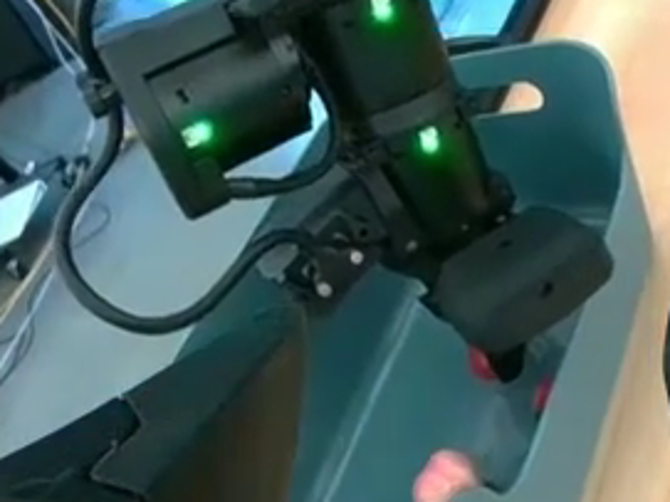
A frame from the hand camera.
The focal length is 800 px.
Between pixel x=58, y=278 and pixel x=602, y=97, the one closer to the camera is pixel x=602, y=97.
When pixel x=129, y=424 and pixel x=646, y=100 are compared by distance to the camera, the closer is pixel x=129, y=424.
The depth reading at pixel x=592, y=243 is 307 mm.
